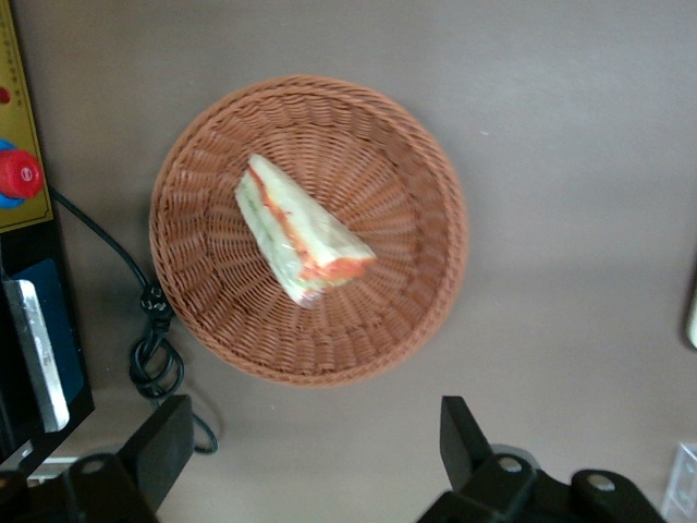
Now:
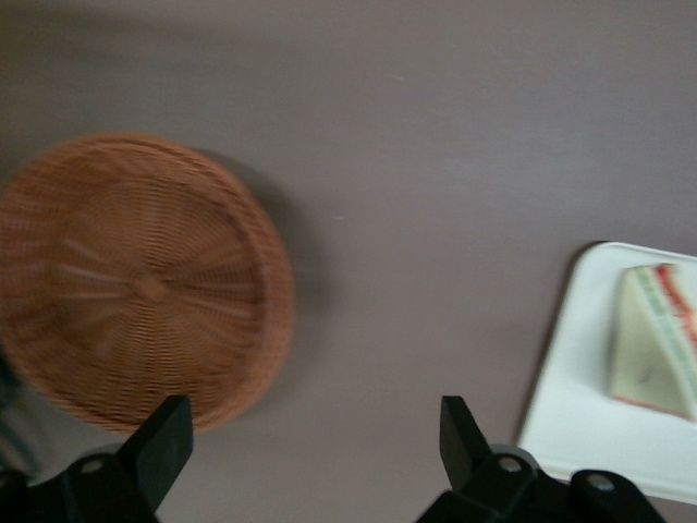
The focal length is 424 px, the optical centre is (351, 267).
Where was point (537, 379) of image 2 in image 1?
out of view
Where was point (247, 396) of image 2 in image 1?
[428, 326]
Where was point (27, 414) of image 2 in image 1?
[196, 389]
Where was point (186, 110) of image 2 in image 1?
[317, 51]
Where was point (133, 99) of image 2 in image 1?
[261, 50]
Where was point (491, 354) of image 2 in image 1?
[650, 248]
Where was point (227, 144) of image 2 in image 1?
[363, 79]
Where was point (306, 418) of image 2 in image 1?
[469, 346]
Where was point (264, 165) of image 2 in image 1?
[403, 94]
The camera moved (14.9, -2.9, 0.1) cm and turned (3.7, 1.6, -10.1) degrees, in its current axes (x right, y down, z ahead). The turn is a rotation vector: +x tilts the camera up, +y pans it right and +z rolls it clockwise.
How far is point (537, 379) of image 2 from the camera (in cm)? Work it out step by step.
Same point in image 1: out of view, so can't triangulate
Depth ≈ 45.1 cm
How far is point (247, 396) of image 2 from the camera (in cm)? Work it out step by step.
Same point in image 1: (428, 326)
Lens distortion: small
Without the rotation = (428, 326) rotated by (-3.7, -1.6, 10.1) degrees = (403, 365)
Parallax in x = 403 - 247 = 156 px
Pixels from centre = 403 - 351 = 52 px
Depth = (focal length · move right - pixels from centre · move ahead) / parallax = (424 · 14.9 - 52 · 0.1) / 156 = (6317.6 - 5.2) / 156 = 6312.4 / 156 = 40.5 cm
